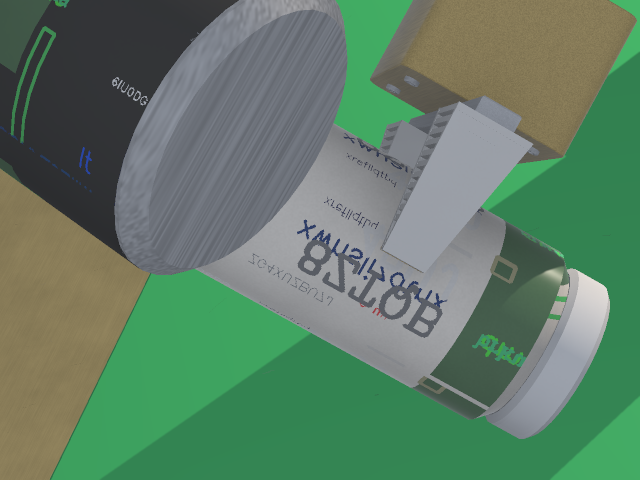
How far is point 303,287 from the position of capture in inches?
22.72

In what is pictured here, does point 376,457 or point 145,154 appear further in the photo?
point 376,457

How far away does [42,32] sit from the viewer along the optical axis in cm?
35.0

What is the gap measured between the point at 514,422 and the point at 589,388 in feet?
0.408

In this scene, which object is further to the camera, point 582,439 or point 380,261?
point 582,439

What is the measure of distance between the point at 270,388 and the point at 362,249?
19.0 cm

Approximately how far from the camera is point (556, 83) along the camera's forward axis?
57.6 cm

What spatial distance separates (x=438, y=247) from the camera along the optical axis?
1.853ft

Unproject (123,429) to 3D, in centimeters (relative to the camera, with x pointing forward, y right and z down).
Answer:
(75.1, -7.9, 7.6)

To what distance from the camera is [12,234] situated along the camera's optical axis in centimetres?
221.6

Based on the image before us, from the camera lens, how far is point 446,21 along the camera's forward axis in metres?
0.571

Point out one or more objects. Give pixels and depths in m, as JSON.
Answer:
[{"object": "jar", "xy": [435, 323], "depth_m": 0.577}]

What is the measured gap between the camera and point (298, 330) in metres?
0.770

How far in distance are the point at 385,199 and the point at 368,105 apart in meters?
0.294

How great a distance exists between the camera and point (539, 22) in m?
0.575

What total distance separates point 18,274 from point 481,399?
1623mm

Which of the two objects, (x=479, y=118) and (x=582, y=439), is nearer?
(x=479, y=118)

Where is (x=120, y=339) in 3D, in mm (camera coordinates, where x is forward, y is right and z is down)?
(789, -84, 42)
